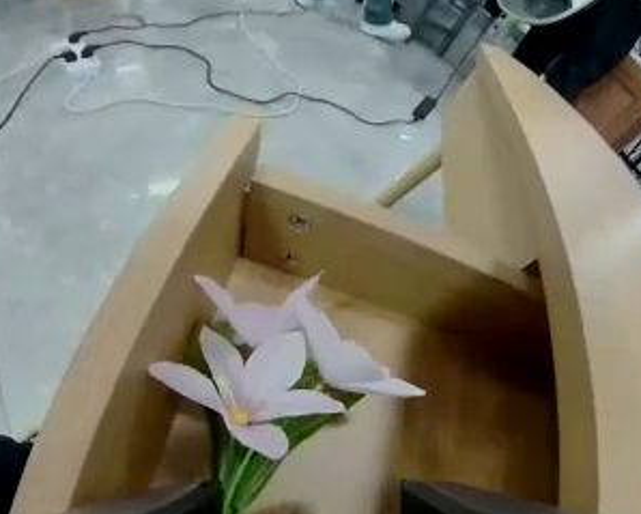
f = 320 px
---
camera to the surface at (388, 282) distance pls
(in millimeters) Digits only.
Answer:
188
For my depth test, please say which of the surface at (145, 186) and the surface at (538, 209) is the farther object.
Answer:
surface at (145, 186)
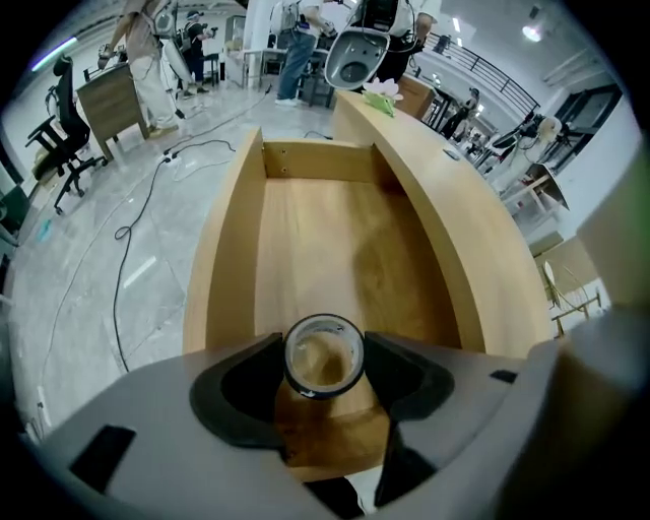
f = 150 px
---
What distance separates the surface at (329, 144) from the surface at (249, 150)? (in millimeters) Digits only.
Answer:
113
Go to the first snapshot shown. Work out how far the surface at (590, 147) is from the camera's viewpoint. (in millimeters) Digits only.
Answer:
352
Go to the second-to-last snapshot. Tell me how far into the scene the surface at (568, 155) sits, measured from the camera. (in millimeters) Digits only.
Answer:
242
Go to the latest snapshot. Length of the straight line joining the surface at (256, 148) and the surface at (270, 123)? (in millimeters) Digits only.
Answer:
1427
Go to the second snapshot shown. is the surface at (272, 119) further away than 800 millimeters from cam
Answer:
Yes
